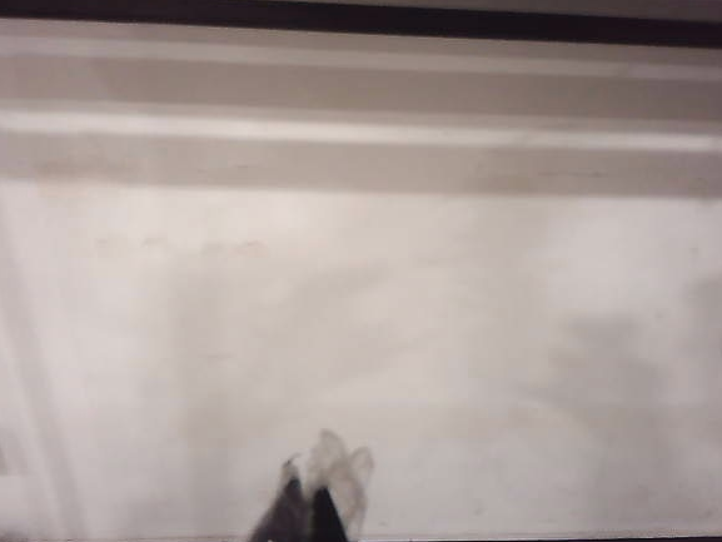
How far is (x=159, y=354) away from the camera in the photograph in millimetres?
499

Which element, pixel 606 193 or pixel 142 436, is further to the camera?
pixel 142 436

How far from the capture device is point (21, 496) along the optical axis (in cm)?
55.5

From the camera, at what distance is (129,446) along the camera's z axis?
1.763 ft

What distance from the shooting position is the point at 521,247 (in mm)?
494

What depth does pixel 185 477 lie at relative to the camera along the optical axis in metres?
0.558

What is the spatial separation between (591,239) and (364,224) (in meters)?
0.199

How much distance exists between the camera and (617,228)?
19.48 inches

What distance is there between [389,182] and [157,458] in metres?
0.345

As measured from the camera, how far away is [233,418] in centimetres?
53.4

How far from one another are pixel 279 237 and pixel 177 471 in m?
0.265

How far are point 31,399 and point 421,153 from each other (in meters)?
0.404

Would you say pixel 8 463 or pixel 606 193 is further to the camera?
pixel 8 463

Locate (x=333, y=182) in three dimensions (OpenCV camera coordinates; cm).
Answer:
(-2.2, -7.1, 45.3)

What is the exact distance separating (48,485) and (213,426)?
17.5 cm

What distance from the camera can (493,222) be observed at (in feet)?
1.583

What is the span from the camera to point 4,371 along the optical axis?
0.494 metres

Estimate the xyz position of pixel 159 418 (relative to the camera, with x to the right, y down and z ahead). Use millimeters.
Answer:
(-186, 137, 527)

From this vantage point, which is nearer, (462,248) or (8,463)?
(462,248)

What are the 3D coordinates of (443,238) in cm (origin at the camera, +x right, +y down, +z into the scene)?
(7.0, -2.8, 48.4)

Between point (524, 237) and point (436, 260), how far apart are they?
0.079m
